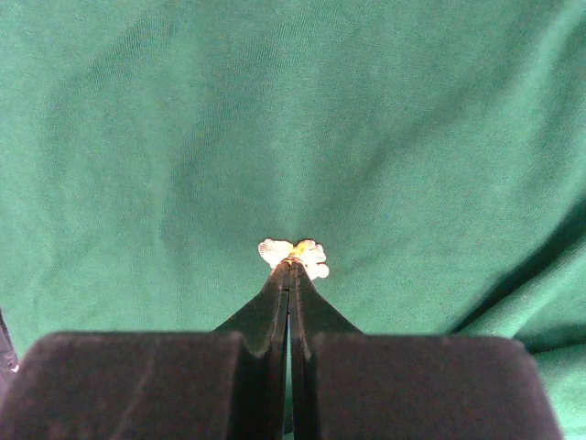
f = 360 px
### The spot at (210, 62) — depth? Answer in cm.
12.4 cm

### For this image, determine the depth of the spot at (151, 187). Answer in cm.
15.0 cm

### From the spot at (210, 62), how far is the spot at (338, 57)? Answer in cm.
4.4 cm

### Given the spot at (338, 57) and the spot at (5, 127), return the one farther from the camera.
The spot at (5, 127)

### What's the range from the camera to the spot at (358, 323)? Answer in cm.
17.4 cm

### How far from the camera would you say the spot at (421, 120) is? Answer in cm.
12.6 cm

### Need depth of the spot at (423, 190) from the camera. Answer in cm.
13.8 cm

